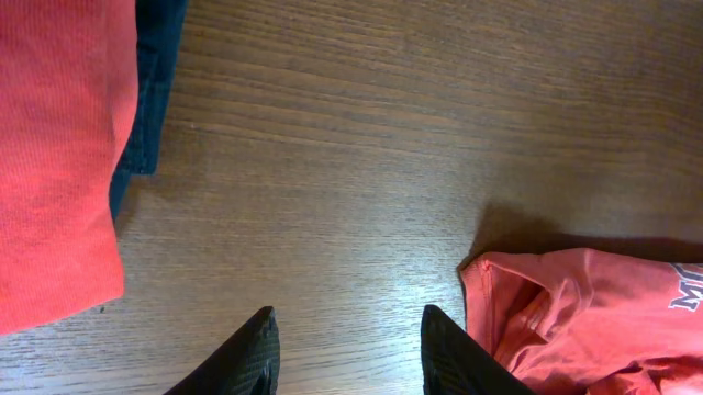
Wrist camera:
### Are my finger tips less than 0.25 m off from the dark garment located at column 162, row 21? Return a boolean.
true

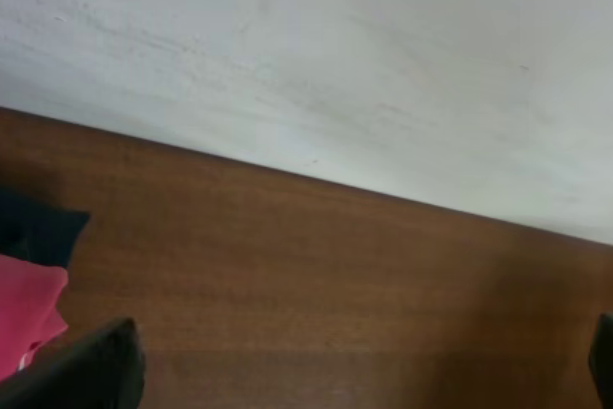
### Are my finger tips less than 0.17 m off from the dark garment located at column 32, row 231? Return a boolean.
false

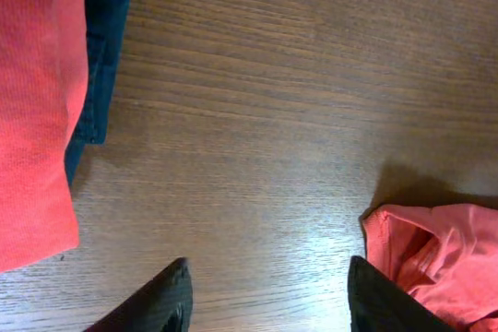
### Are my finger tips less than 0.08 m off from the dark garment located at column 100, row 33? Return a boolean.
false

